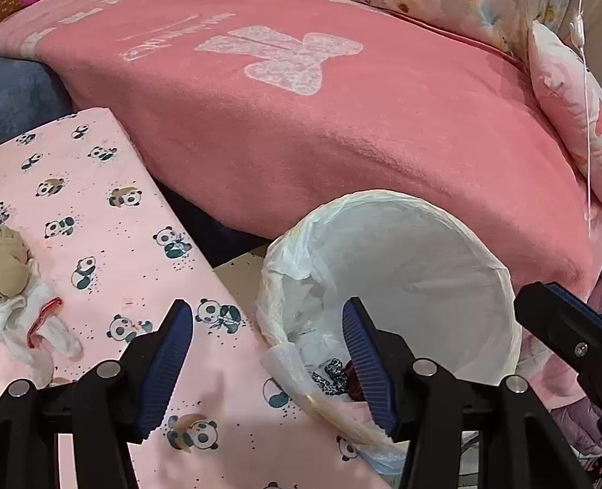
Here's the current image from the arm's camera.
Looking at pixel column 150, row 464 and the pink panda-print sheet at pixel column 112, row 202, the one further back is the pink panda-print sheet at pixel column 112, row 202.
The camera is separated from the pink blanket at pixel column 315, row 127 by 0.36 m.
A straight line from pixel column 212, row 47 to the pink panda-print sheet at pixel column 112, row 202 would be 0.31 m long.
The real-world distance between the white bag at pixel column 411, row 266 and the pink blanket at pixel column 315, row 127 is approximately 0.20 m.
